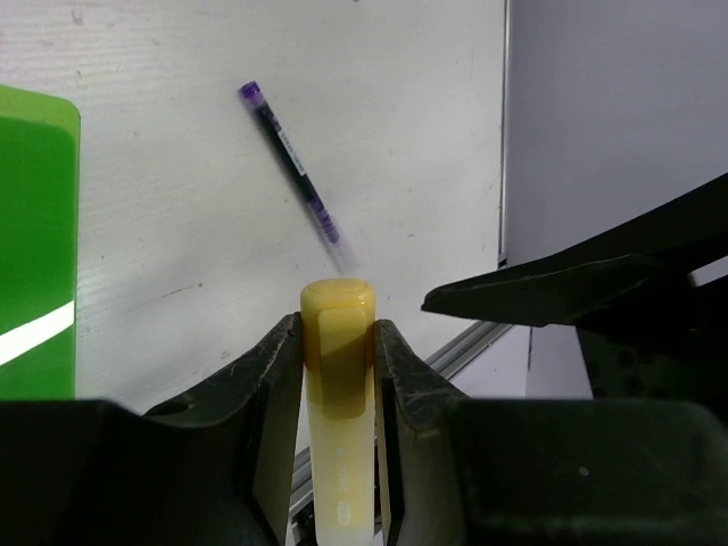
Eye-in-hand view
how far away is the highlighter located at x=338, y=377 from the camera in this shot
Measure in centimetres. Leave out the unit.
14.2
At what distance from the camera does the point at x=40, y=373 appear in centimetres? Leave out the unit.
19.8
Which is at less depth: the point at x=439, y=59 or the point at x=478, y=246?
point at x=439, y=59
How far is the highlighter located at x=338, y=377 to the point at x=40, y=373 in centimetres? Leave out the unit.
14.7
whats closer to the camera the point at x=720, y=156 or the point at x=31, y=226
point at x=31, y=226
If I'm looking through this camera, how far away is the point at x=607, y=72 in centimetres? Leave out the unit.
41.7
